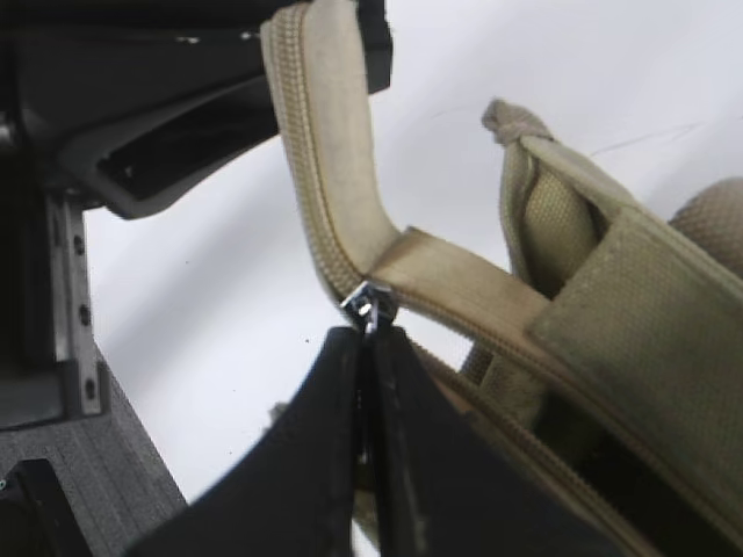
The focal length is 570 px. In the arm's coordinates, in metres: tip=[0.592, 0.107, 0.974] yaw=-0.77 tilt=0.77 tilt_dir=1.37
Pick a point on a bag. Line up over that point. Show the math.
Bag: at (599, 380)
Spot straight below the gripper: (544, 373)
Gap right in the image ~ 0.044 m
Gap up in the image ~ -0.001 m
Image right, in the arm's axes = (cos(yaw), sin(yaw)) = (cos(-0.77), sin(-0.77)) = (0.718, -0.696)
Image up, in the arm's axes = (-sin(yaw), cos(yaw)) = (0.696, 0.718)
Move = gap right * image right + gap up * image up = 0.044 * (0.718, -0.696) + (-0.001) * (0.696, 0.718) = (0.031, -0.031) m
New position = tip + move = (0.592, 0.107) + (0.031, -0.031) = (0.623, 0.076) m
Length of the move = sqrt(0.031**2 + (-0.031)**2) = 0.044 m
Lined up before moving (within 0.02 m)? 0.044 >= 0.02, so no
